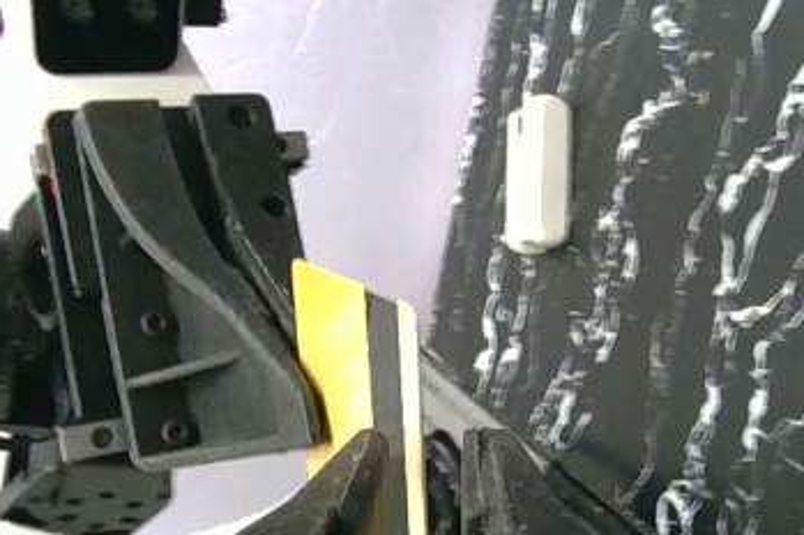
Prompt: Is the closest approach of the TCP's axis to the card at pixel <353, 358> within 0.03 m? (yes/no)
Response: Yes

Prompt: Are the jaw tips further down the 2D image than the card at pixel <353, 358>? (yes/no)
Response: Yes

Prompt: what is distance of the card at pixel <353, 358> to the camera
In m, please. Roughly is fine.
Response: 0.17 m

